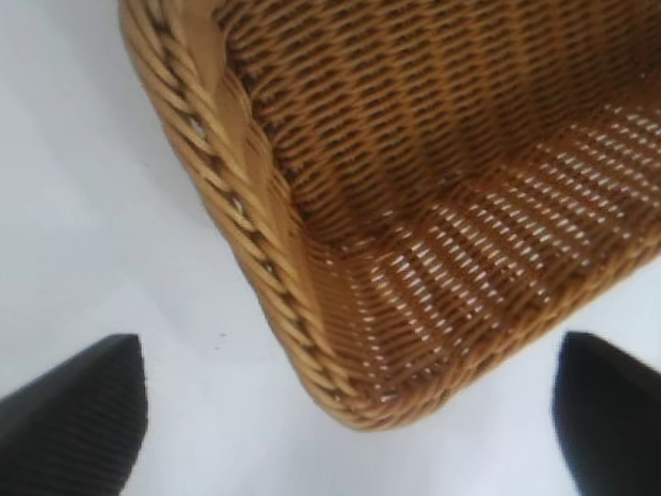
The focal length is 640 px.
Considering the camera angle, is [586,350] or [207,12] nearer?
[586,350]

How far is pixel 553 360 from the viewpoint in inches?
15.84

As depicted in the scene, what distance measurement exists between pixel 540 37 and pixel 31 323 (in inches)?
9.95

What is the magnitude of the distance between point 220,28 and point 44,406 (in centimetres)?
17.2

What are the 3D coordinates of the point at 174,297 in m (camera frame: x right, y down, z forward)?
(-0.069, 0.022, 0.284)

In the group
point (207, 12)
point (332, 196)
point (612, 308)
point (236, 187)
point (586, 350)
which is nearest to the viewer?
point (586, 350)

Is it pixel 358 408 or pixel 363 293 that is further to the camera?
pixel 363 293

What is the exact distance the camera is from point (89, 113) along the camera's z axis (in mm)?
248

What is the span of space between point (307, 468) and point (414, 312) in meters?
0.137

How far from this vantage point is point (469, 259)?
275 mm

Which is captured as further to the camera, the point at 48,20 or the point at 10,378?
the point at 10,378

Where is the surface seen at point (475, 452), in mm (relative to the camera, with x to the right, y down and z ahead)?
(93, 131, 406)

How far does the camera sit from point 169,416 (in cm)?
30.4

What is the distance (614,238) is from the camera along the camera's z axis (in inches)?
10.22

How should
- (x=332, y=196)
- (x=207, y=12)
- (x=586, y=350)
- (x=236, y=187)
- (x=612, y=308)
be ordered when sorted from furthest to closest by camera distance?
(x=612, y=308) > (x=332, y=196) > (x=207, y=12) > (x=236, y=187) > (x=586, y=350)

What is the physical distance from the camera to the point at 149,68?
0.515 ft

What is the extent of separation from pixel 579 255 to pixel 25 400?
0.221 metres

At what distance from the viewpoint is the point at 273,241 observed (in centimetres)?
18.8

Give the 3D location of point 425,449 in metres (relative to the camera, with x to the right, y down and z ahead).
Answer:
(0.058, 0.123, 0.385)

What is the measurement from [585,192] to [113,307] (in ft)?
0.699

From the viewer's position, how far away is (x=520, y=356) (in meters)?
0.388

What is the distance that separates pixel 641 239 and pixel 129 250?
0.691ft

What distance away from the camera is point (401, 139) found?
281mm
